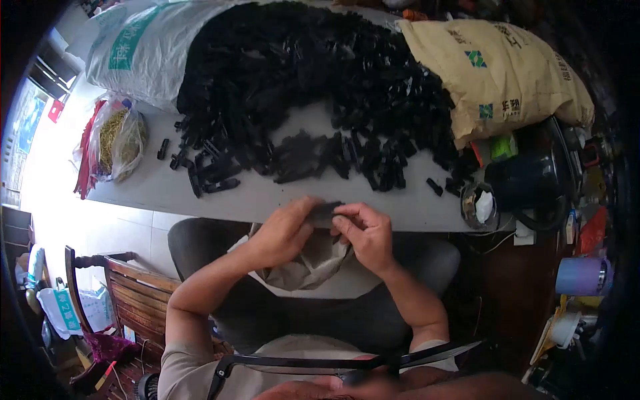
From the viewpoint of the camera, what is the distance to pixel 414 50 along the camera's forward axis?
1.226 feet

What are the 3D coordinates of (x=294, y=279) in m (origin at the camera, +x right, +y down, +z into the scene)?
(-0.055, 0.201, 0.508)

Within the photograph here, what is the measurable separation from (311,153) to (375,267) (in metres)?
0.238

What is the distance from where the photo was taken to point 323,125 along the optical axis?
0.388 m

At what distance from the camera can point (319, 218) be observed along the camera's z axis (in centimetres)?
34.0

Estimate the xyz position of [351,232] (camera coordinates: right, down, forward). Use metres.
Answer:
(0.055, 0.046, 0.309)

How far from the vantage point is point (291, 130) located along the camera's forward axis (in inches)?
15.15

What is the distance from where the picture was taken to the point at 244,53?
0.319m

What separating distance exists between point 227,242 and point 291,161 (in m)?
0.253

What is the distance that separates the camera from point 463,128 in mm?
369

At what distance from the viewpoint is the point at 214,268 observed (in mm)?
294

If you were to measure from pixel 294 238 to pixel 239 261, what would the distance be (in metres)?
0.093

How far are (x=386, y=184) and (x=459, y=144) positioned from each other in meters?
0.233

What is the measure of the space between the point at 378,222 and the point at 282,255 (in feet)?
0.497

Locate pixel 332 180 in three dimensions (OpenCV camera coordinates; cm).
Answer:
(3.1, -4.1, 38.7)

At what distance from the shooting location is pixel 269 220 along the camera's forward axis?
311 mm

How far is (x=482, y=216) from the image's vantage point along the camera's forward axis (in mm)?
366

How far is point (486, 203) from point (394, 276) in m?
0.300
